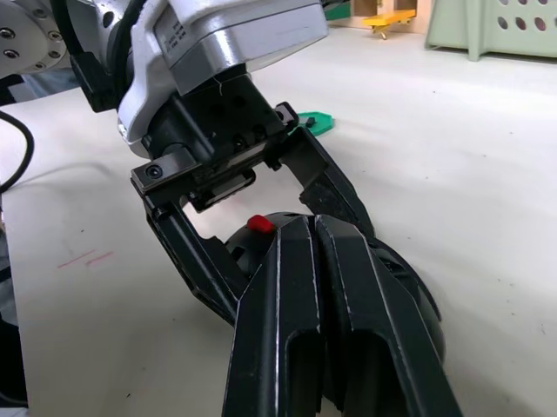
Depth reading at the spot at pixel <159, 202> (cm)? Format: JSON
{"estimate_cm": 12.9}

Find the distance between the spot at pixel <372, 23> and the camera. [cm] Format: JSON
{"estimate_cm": 52.6}

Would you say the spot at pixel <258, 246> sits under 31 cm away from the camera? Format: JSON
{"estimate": true}

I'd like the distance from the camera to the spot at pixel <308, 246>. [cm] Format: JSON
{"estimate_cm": 7.3}

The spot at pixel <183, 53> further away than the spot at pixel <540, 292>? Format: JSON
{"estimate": false}

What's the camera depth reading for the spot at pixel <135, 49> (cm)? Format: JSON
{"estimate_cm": 12.3}

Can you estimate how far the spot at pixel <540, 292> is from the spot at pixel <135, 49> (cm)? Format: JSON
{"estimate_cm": 18.5}

